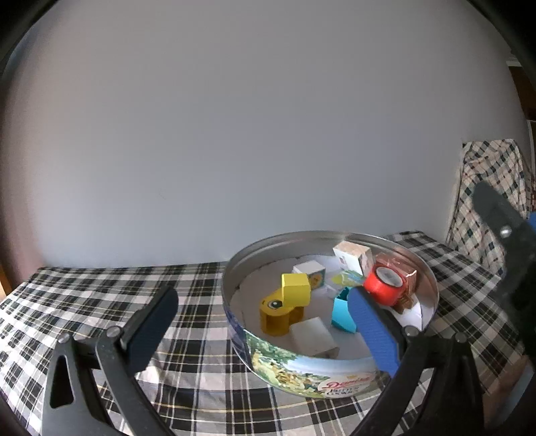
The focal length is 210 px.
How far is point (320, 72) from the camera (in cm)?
31.2
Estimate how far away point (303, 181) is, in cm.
38.3
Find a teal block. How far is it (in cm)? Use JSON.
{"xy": [341, 318], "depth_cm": 19.5}
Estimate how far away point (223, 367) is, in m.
0.173
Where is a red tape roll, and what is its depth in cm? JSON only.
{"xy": [384, 283], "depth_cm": 19.9}
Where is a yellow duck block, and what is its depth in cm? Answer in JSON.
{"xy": [294, 285], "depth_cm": 20.1}
